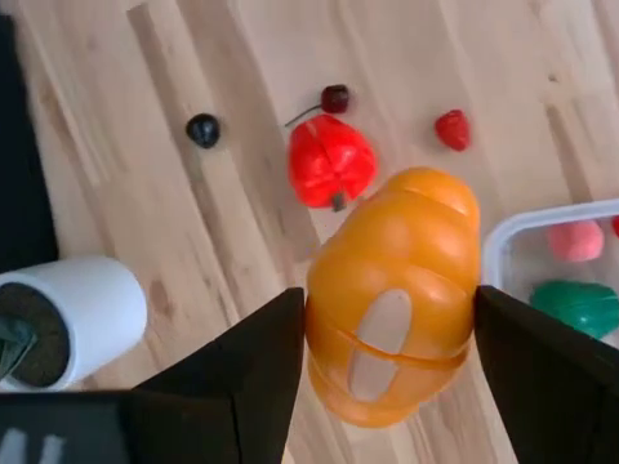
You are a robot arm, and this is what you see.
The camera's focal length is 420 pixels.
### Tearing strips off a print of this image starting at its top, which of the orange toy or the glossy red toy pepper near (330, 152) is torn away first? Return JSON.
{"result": "the glossy red toy pepper"}

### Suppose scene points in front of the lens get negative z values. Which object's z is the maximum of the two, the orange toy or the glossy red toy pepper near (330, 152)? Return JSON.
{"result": "the orange toy"}

